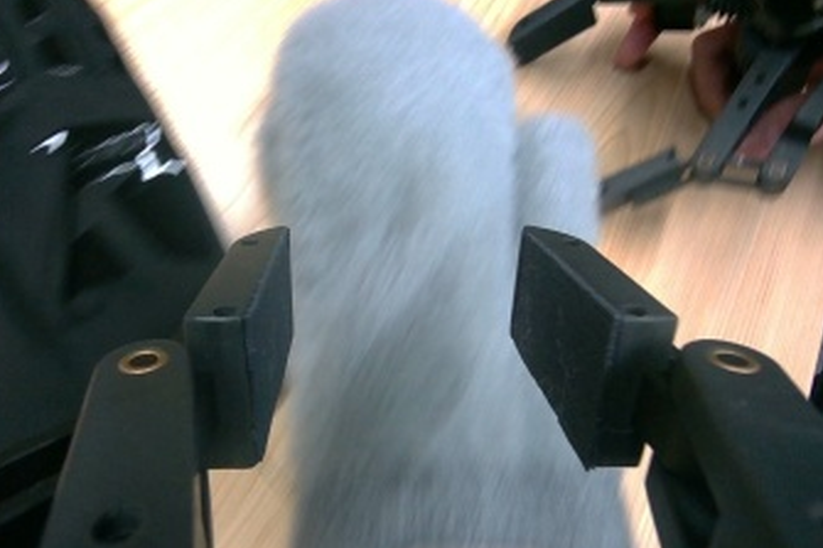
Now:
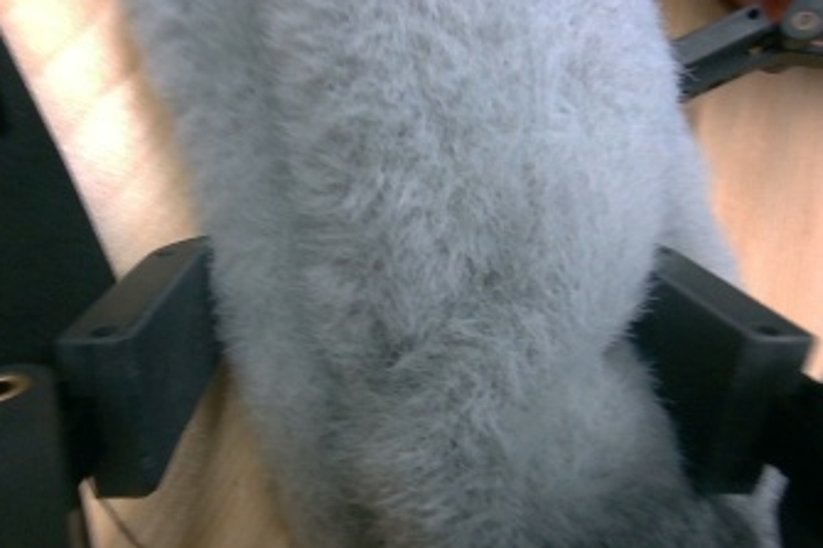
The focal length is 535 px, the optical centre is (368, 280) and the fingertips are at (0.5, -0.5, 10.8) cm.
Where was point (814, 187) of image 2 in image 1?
[775, 263]
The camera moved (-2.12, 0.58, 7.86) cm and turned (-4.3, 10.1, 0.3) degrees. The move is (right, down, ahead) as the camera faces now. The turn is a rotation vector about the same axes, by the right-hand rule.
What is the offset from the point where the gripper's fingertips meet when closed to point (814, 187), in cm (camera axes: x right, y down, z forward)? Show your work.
In image 1: (775, 263)
Lens distortion: small
Corrected for the turn = (775, 263) rotated by (4.3, -10.1, -0.3) degrees = (644, 225)
Parallax in x = 644 - 814 = -170 px
Pixels from centre = 644 - 368 = 276 px
Depth = (focal length * move right - pixels from centre * move ahead) / parallax = (535 * (-2.12) - 276 * 7.86) / (-170) = (-1134.2 - 2169.36) / (-170) = -3303.56 / (-170) = 19.4 cm
Right of the camera = (x - centre x) * depth / focal length = (814 - 368) * 19.4 / 535 = 16.2 cm
Down from the camera = (y - centre y) * depth / focal length = (187 - 280) * 19.4 / 535 = -3.4 cm
From the fingertips = (right, down, depth) - fingertips = (16.2, -3.4, 19.4) - (0.5, -0.5, 10.8) = (15.7, -2.9, 8.6) cm
Between the fingers? no
